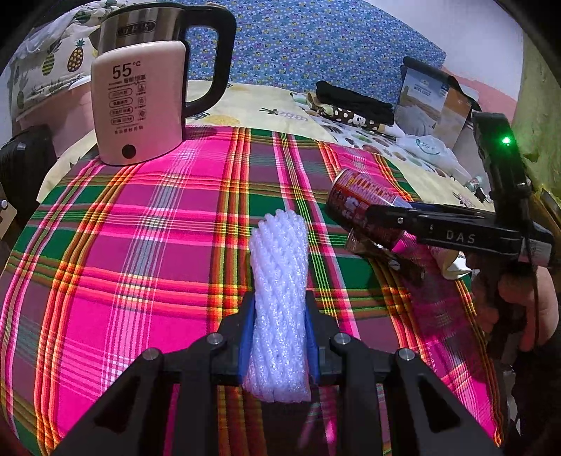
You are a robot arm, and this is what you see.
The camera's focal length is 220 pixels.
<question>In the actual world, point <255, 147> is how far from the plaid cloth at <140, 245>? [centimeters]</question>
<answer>22 centimetres</answer>
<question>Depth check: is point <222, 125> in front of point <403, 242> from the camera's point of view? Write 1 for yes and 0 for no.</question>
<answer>0</answer>
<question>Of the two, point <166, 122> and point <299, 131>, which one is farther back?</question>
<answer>point <299, 131></answer>
